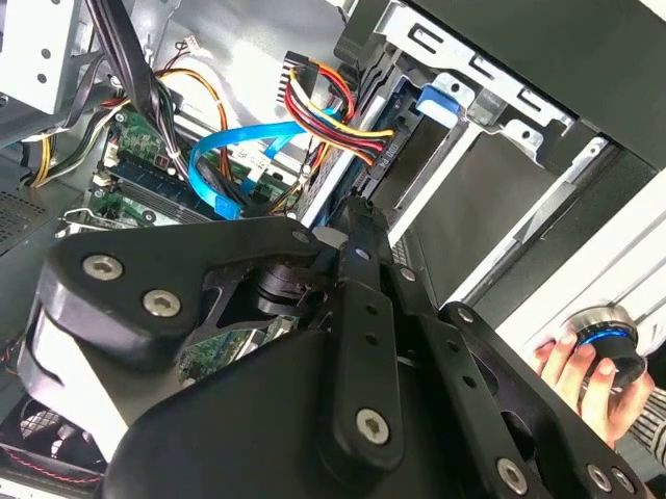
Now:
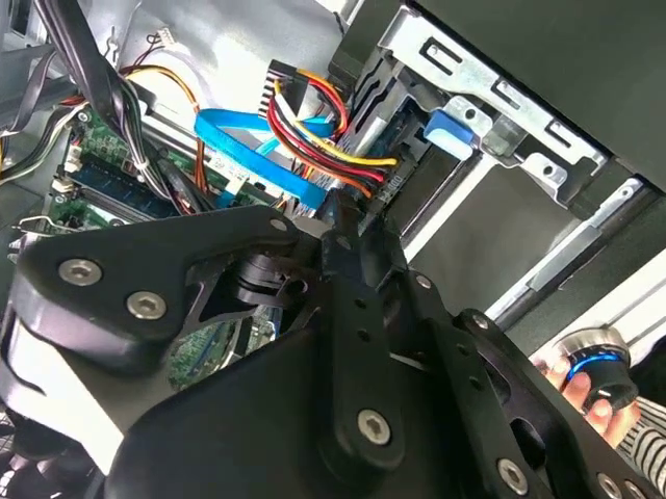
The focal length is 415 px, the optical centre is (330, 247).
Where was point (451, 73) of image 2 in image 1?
[435, 52]
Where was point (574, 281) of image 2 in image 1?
[555, 231]
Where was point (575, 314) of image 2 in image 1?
[559, 262]
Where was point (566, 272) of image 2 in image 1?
[547, 224]
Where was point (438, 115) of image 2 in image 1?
[427, 90]
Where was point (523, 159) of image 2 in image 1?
[504, 126]
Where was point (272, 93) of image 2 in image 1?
[288, 79]
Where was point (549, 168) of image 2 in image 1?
[527, 133]
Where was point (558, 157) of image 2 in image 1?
[532, 121]
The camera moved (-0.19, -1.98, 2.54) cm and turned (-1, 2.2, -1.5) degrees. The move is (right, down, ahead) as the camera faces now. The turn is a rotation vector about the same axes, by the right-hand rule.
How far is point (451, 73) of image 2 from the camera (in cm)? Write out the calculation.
Same point in image 1: (435, 52)
Lens distortion: small
Without the rotation = (435, 52) rotated by (1, -2.2, 1.5) degrees = (424, 48)
Parallax in x = 424 - 451 = -27 px
Pixels from centre = 424 - 330 = 94 px
Depth = (focal length * move right - pixels from centre * move ahead) / parallax = (415 * (-0.19) - 94 * 2.54) / (-27) = (-78.85 - 238.76) / (-27) = -317.61 / (-27) = 11.8 cm
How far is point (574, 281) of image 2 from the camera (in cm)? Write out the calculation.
Same point in image 1: (555, 231)
Lens distortion: small
Without the rotation = (555, 231) rotated by (1, -2.2, 1.5) degrees = (535, 230)
Parallax in y = 230 - 281 = -51 px
Pixels from centre = 230 - 247 = -17 px
Depth = (focal length * move down - pixels from centre * move ahead) / parallax = (415 * (-1.98) - (-17) * 2.54) / (-51) = (-821.7 - (-43.18)) / (-51) = -778.52 / (-51) = 15.3 cm
